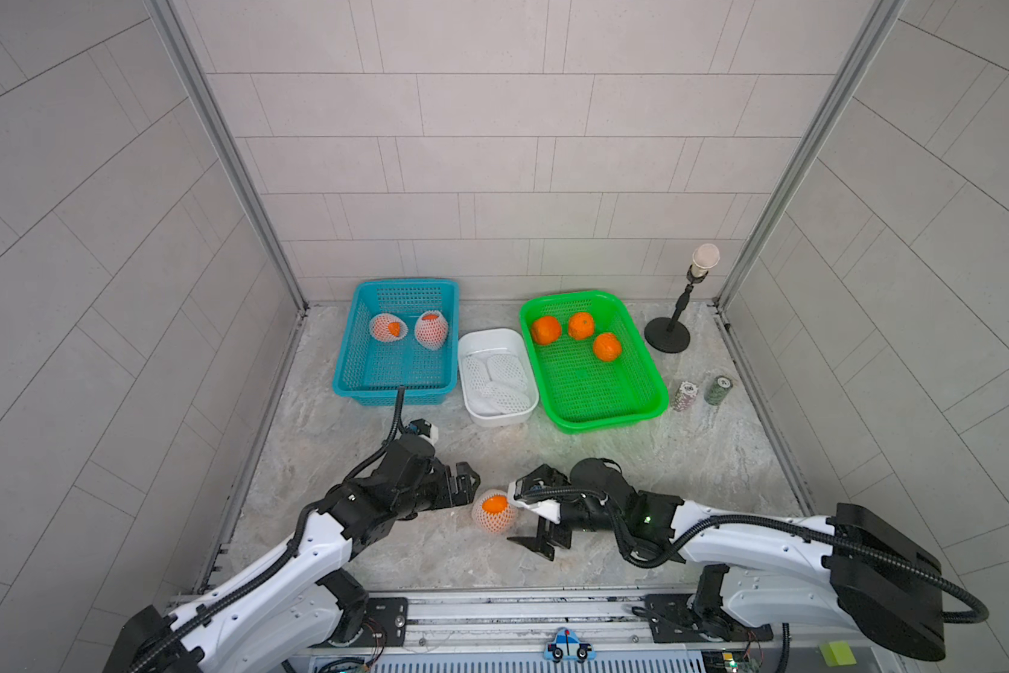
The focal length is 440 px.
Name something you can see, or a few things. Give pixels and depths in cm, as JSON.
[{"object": "netted orange near right", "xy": [546, 329], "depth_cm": 108.1}, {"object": "netted orange middle right", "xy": [581, 325], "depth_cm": 109.6}, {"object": "black stand with bulb", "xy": [670, 335], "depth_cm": 113.4}, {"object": "netted orange back left", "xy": [388, 323], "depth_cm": 107.6}, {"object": "netted orange back right", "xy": [431, 328], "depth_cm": 106.5}]
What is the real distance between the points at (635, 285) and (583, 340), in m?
0.246
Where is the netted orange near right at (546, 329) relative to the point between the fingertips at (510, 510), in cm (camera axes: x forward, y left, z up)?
31.5, -9.8, 31.7
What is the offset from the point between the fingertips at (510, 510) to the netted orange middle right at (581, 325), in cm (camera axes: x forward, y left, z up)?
33.0, -18.6, 32.8
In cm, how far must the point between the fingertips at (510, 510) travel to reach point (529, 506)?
11.1
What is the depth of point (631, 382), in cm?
103.5
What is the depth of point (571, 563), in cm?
80.5
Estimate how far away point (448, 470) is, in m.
0.711
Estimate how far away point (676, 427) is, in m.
0.984
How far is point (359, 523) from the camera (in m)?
0.550
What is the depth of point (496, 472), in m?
0.914
